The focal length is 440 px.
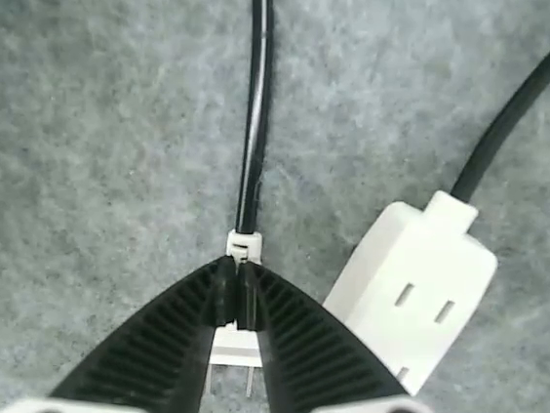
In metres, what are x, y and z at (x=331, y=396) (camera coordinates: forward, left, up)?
(0.084, -0.011, -0.036)

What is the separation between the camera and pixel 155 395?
0.081m

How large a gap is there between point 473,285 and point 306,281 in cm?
4.4

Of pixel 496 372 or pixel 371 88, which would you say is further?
pixel 496 372

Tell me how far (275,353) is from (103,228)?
6.0 centimetres

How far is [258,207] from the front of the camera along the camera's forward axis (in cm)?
12.0

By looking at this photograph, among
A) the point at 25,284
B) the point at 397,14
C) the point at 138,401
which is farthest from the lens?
the point at 25,284

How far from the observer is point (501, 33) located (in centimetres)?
10.2

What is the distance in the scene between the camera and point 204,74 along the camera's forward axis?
0.106 meters

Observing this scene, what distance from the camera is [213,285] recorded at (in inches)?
4.37

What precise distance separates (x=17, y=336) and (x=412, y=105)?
5.30 inches

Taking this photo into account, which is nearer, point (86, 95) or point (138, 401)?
point (138, 401)

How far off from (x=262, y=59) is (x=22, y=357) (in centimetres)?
11.9

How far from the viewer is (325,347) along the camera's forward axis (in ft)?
0.311

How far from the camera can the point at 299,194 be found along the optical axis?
11.8cm

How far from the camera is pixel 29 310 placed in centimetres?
13.4

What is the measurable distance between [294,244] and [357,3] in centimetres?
6.3

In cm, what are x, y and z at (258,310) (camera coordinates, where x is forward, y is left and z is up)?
(11.1, 0.4, -2.6)

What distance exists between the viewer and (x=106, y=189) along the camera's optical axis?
0.118 meters

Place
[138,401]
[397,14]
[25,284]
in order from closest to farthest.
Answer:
[138,401] → [397,14] → [25,284]

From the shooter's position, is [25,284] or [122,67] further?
[25,284]

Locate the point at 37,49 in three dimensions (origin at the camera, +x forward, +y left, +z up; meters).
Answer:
(0.104, 0.056, 0.037)

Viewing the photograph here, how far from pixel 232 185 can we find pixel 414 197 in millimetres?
49
